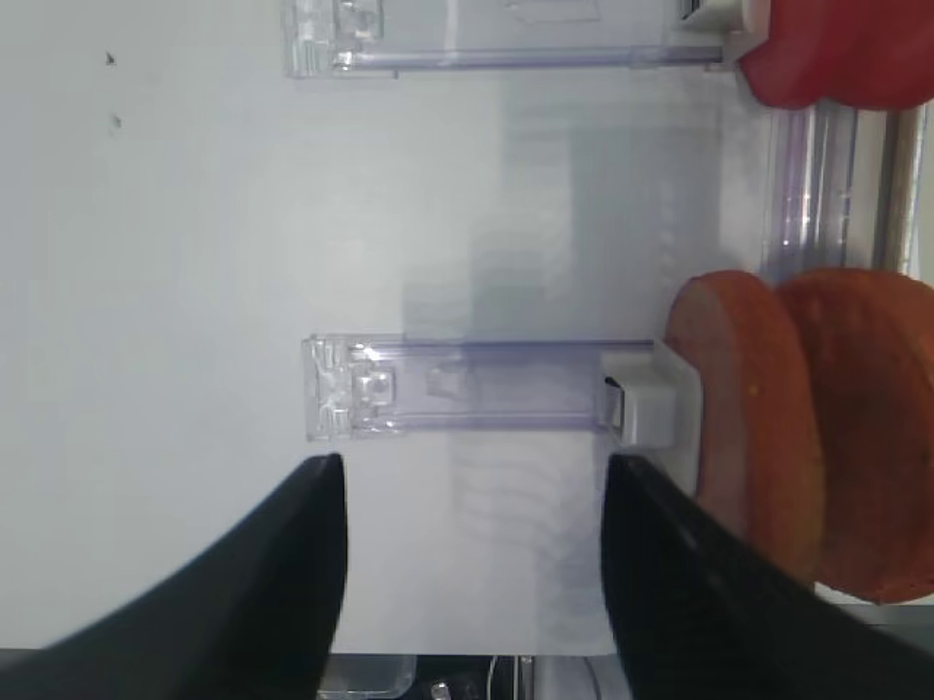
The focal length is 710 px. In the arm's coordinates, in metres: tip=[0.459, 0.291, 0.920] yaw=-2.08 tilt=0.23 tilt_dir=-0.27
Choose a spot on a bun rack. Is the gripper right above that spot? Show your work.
Bun rack: at (467, 385)
Going straight down, the gripper lands at: (488, 335)
Offset right in the picture ≈ -0.007 m
Offset up in the picture ≈ -0.018 m
Picture right, in the arm's axes = (cos(yaw), sin(yaw)) = (cos(-2.08), sin(-2.08)) = (-0.487, -0.873)
Picture up, in the arm's axes = (-sin(yaw), cos(yaw)) = (0.873, -0.487)
Move = offset right × picture right + offset up × picture up = -0.007 × (-0.487, -0.873) + (-0.018) × (0.873, -0.487) = (-0.012, 0.015) m
New position = tip + move = (0.459, 0.291) + (-0.012, 0.015) = (0.447, 0.306) m
Distance to move = √((-0.012)² + 0.015²) = 0.019 m
Lined up (within 0.02 m)? 0.019 < 0.02, so yes
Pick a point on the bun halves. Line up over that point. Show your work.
Bun halves: at (794, 436)
Going straight down, the gripper lands at: (488, 335)
Offset right in the picture ≈ 0.071 m
Offset up in the picture ≈ -0.005 m
Picture right, in the arm's axes = (cos(yaw), sin(yaw)) = (cos(-2.08), sin(-2.08)) = (-0.487, -0.873)
Picture up, in the arm's axes = (-sin(yaw), cos(yaw)) = (0.873, -0.487)
Move = offset right × picture right + offset up × picture up = 0.071 × (-0.487, -0.873) + (-0.005) × (0.873, -0.487) = (-0.039, -0.060) m
New position = tip + move = (0.459, 0.291) + (-0.039, -0.060) = (0.420, 0.231) m
Distance to move = √((-0.039)² + (-0.060)²) = 0.072 m
Lined up before moving (within 0.02 m)? 0.072 ≥ 0.02, so no
